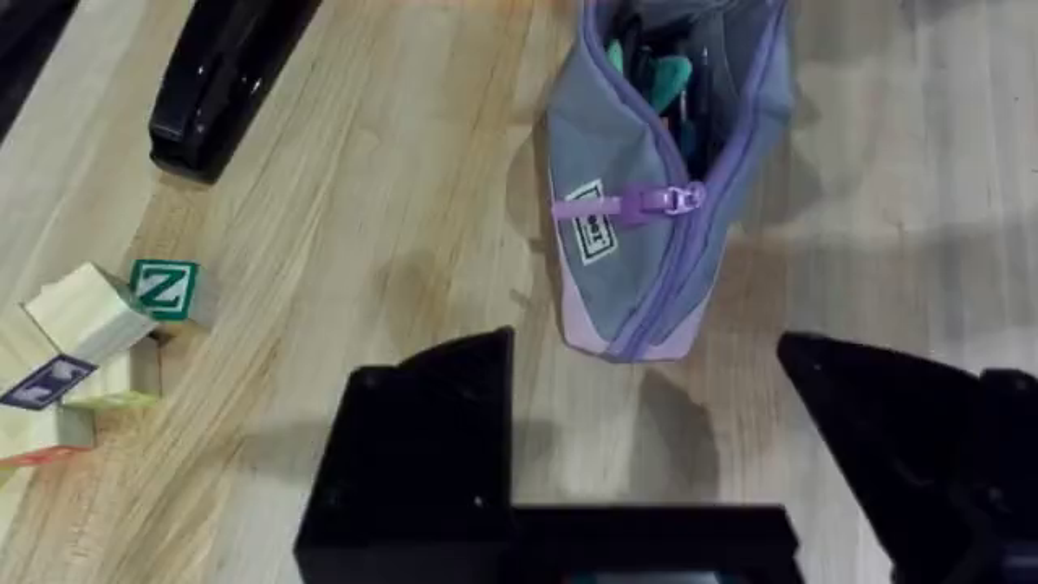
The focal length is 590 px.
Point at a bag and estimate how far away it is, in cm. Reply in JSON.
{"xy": [625, 244], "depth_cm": 28.0}
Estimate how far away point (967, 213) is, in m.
0.385
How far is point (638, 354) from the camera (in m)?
0.307
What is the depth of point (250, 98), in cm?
34.3
